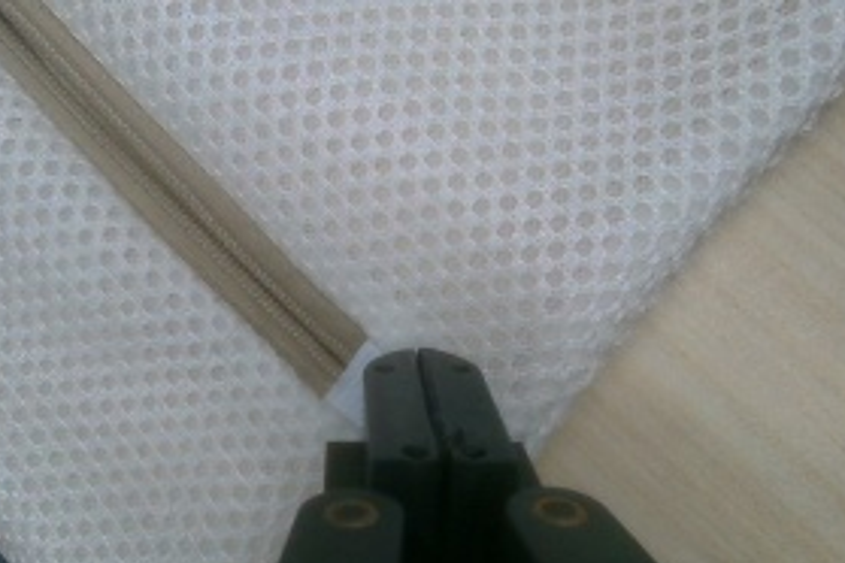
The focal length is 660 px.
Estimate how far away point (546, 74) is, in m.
0.11
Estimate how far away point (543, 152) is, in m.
0.11
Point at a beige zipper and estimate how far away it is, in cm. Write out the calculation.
Position in the image: (159, 177)
Edges: (130, 205), (184, 152)
Size in pixels = sqrt((184 - 130)^2 + (205 - 152)^2) = 76 px
True size: about 1.4 cm
Distance = focal length * true size / size in pixels = 660 * 1.4 / 76 = 12.2 cm
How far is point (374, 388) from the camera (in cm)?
8.6
